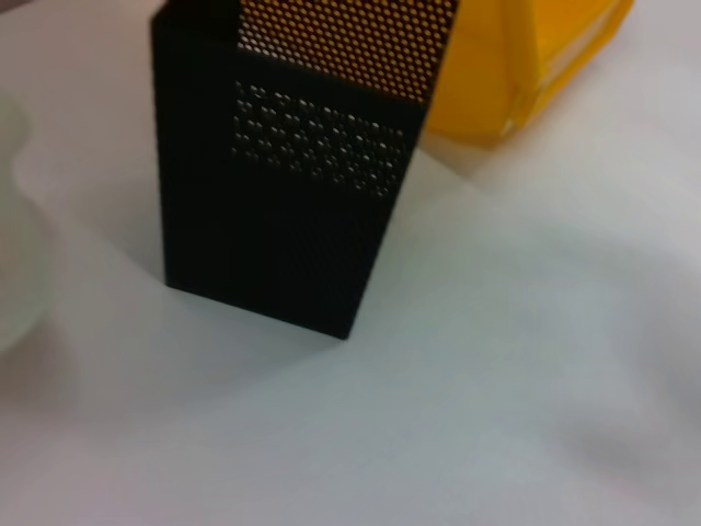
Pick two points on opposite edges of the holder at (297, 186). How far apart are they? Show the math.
Actual size: about 7.5 cm
Edges: (159, 169), (406, 169)
Size in the image = 406 - 159 = 247 px
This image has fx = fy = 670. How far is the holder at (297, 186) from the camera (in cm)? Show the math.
Distance = focal length * actual size / size in the image = 670 * 7.5 / 247 = 20.3 cm
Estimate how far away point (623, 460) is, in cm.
24.5
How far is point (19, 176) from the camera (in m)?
0.269
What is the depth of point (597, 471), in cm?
24.0
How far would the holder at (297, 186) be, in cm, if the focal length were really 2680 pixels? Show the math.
Distance = focal length * actual size / size in the image = 2680 * 7.5 / 247 = 81.4 cm
